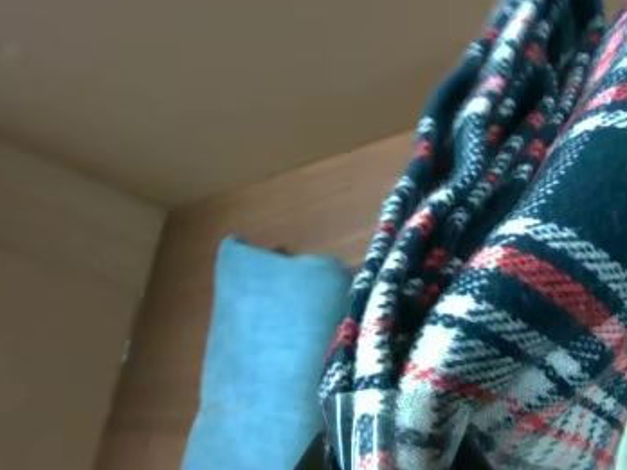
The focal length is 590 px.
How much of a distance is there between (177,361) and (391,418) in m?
0.598

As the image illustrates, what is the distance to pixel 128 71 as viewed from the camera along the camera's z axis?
518mm

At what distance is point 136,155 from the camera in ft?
2.174

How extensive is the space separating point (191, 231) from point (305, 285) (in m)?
0.308

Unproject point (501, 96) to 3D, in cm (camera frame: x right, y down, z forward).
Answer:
(3.5, -2.5, 10.3)

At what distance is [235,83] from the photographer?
1.651 feet

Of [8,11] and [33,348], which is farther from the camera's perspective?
[33,348]

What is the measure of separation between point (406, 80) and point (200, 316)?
1.117ft

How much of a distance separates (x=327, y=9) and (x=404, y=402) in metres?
0.368

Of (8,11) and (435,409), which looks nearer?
(435,409)

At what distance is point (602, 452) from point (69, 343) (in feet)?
2.246

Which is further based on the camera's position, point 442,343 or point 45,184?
point 45,184

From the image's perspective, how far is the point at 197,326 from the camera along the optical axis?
0.640 m

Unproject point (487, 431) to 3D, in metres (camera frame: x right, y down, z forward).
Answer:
(0.025, 0.028, 0.080)

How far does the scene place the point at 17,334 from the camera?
669mm

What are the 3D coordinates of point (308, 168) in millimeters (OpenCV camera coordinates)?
(-2, -68, 607)

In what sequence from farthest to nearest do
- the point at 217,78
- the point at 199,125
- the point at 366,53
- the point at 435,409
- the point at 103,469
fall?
the point at 103,469 > the point at 199,125 > the point at 217,78 > the point at 366,53 > the point at 435,409

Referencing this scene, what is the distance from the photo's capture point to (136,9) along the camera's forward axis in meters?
0.441

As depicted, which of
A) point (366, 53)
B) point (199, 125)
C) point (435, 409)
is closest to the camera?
point (435, 409)

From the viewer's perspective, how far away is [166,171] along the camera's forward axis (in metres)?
0.687

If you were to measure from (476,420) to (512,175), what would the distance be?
0.043 meters

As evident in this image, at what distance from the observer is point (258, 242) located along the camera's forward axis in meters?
0.625

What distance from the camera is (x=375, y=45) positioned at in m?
0.422
